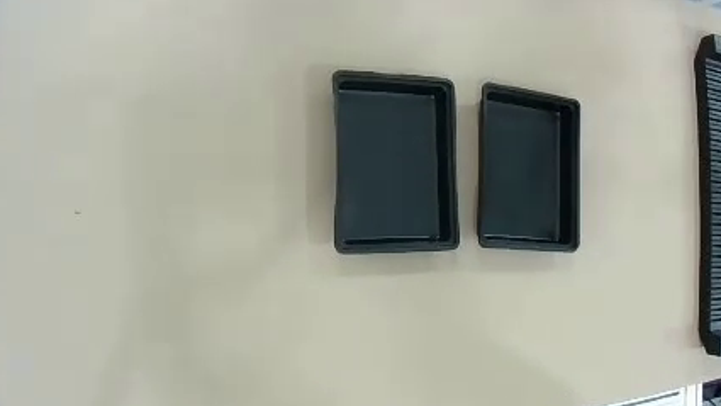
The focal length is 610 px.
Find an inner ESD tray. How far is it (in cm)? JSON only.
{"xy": [394, 118], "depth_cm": 66.0}
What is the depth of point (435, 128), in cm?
67.8
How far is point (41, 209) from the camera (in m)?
0.513
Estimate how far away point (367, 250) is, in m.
0.622
